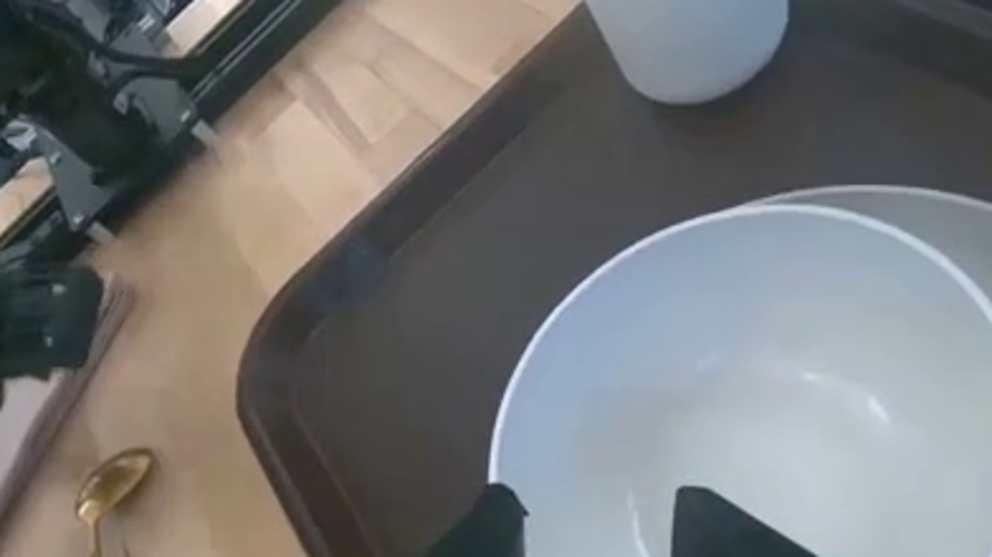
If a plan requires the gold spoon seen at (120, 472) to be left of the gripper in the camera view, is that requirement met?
yes
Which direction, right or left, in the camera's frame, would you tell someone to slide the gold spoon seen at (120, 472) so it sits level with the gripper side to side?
right
